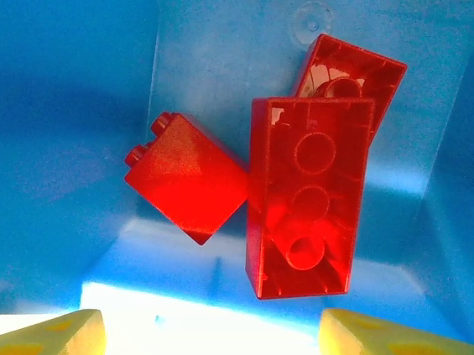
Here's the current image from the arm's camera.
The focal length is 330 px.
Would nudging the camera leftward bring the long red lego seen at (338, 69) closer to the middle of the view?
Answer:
no
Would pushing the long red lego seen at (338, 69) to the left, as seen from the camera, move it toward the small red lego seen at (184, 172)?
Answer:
yes
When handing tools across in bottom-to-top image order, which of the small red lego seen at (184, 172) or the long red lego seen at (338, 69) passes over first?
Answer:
the small red lego
